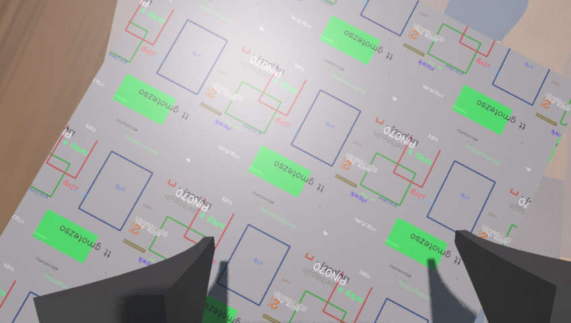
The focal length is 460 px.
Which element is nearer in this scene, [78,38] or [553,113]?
[553,113]

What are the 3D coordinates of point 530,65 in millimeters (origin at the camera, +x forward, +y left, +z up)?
(168, -90, 35)

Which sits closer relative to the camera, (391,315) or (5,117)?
(391,315)

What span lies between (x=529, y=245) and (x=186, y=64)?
15.2cm

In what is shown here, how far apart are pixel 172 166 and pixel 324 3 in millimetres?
81

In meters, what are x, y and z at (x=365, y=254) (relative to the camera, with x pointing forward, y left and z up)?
(0.160, -0.028, -0.032)

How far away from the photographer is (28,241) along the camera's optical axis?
0.513 feet

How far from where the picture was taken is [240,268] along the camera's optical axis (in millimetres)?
158

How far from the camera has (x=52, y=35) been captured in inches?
7.38

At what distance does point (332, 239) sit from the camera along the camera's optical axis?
0.16 meters

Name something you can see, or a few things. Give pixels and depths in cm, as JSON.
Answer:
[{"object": "book", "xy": [291, 160], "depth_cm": 16.2}]

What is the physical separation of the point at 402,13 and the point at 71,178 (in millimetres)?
132

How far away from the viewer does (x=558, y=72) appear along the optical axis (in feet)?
0.63

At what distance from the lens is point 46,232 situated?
0.16m

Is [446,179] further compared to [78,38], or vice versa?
[78,38]

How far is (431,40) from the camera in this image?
168mm

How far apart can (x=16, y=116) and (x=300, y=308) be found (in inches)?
5.30

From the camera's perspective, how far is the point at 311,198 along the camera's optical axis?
0.16 meters
